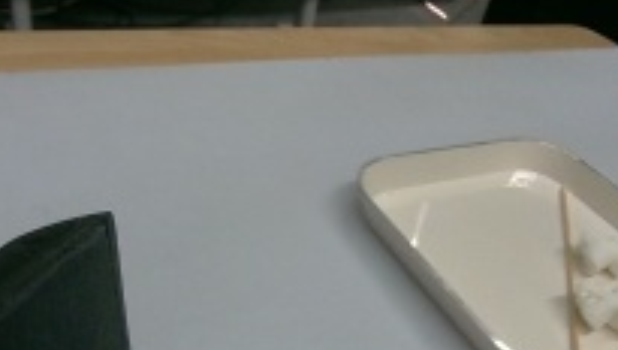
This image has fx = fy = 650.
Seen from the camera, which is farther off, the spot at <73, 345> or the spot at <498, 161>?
the spot at <498, 161>
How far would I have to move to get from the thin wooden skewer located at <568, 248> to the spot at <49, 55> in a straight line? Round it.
~34 cm
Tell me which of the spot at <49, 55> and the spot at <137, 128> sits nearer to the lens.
the spot at <137, 128>
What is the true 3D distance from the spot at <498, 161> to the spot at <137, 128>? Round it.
~20 cm
